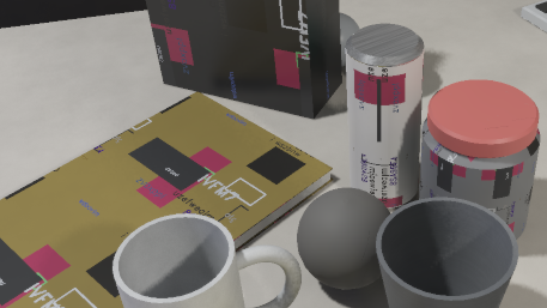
**Question:** I'm wondering how far the book located at (96, 203) is from the spot at (546, 34). Reply in plain English.
**Answer:** That's roughly 18.6 inches.

**Question:** Tell me the distance between the spot at (455, 251) and the ball located at (341, 237). Reply in plain English.
**Answer:** That's roughly 2.9 inches.

**Question:** Guess how far the book located at (96, 203) is from the lens. Reply in plain English.
**Answer:** Estimated at 22.3 inches.

**Question:** What's the straight distance from the spot at (160, 231) over to the jar located at (481, 148)? Reply in plain English.
**Answer:** Straight line: 7.9 inches.

**Question:** Where along the depth axis is the ball located at (341, 237), counting from the camera? Reply in plain English.
**Answer:** 17.7 inches or so.

**Question:** how far past the jar located at (481, 148) is the spot at (29, 233), depth-wise
Reply in plain English.
**Answer:** My estimate is 4.1 inches.

**Question:** camera to the spot at (455, 251) distance pls
Reply in plain English.
**Answer:** Approximately 17.8 inches.

**Question:** How much more remote from the camera is the spot at (60, 181) than the spot at (160, 231)? Reply in plain English.
**Answer:** It's 6.0 inches deeper.

